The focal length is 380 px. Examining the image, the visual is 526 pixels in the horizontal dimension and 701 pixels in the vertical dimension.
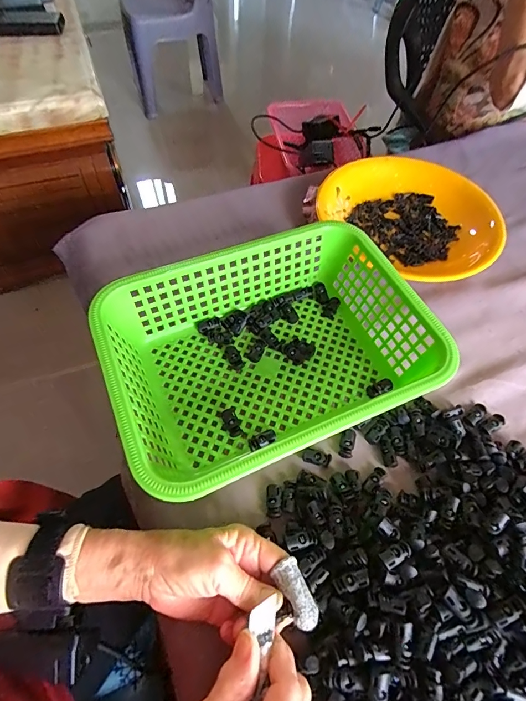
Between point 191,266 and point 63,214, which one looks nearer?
point 191,266

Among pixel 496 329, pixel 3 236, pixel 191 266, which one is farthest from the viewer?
pixel 3 236

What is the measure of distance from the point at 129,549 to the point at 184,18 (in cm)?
171.3

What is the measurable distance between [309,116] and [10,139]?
713mm

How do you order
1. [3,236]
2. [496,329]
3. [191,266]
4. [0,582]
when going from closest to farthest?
[0,582] < [191,266] < [496,329] < [3,236]

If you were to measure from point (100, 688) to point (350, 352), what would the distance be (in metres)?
0.431

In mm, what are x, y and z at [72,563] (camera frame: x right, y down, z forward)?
(-133, 148, 265)

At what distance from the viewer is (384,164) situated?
0.579 metres

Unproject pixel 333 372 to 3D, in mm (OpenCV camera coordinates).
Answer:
(76, 24, 413)

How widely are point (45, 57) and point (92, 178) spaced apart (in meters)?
0.235

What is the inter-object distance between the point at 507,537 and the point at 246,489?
0.215m

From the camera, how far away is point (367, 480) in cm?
35.4

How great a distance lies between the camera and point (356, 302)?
0.442 m

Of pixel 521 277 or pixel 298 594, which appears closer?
pixel 298 594

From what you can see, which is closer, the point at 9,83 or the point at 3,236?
the point at 9,83

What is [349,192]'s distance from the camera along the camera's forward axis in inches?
21.94

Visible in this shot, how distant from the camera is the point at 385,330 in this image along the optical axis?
0.412 metres

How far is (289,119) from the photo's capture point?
3.309ft

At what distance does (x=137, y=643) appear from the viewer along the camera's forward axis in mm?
406

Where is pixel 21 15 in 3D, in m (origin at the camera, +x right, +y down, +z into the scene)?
(-0.491, -0.682, 0.774)

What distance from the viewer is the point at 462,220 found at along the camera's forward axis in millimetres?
532

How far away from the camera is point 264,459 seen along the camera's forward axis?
28.6 cm

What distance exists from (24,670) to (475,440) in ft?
1.387
